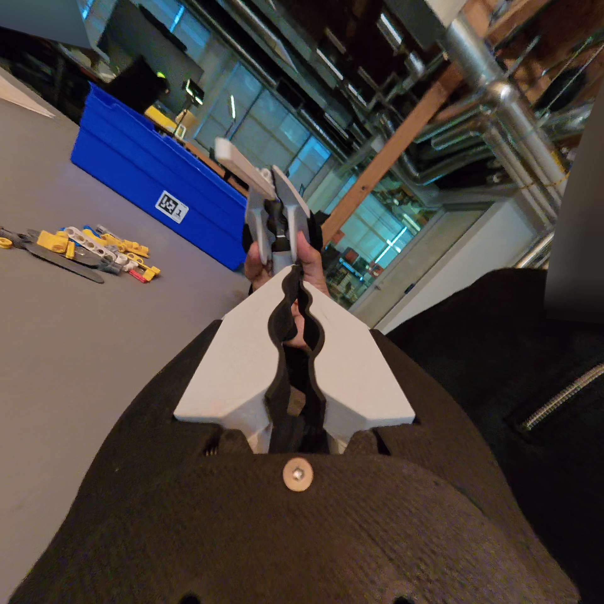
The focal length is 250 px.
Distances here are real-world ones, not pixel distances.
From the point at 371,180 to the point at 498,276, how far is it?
2.723m

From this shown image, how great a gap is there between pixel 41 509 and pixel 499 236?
11.701 ft

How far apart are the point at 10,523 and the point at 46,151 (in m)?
0.430

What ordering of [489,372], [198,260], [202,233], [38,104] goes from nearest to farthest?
1. [489,372]
2. [198,260]
3. [202,233]
4. [38,104]

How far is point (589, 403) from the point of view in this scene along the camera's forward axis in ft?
0.598

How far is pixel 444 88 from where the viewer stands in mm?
2430

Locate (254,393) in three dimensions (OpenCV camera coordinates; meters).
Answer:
(-0.013, 0.025, 0.070)

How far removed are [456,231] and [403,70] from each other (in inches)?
82.68

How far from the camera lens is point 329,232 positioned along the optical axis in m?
2.859

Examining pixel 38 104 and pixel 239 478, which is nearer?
pixel 239 478

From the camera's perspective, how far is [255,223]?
0.801ft

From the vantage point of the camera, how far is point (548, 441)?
0.182 metres

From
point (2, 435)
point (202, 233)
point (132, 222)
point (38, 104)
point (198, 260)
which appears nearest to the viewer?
point (2, 435)

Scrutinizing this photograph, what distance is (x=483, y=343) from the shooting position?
265 mm

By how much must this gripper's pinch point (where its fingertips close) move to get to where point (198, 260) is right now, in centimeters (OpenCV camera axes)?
(-15.6, -4.7, 22.8)

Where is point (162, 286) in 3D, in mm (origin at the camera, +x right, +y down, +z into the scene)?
(-143, -16, 260)

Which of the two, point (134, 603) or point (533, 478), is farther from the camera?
point (533, 478)

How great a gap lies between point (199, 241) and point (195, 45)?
6.791 m

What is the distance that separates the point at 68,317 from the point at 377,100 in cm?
473.6

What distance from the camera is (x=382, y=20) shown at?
85.55 inches

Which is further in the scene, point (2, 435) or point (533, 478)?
point (533, 478)

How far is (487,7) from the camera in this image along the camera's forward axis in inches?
88.74

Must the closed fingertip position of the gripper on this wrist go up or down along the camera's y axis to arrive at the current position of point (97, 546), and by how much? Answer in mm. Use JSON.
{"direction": "down", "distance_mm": 54}

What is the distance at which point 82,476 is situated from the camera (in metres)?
0.105

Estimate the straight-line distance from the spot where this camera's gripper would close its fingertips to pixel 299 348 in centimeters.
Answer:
15.7

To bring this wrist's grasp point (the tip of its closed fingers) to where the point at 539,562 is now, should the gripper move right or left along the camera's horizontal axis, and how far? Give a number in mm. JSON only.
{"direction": "right", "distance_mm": 40}

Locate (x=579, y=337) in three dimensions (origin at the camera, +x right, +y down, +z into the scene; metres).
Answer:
(0.238, 0.030, 0.217)
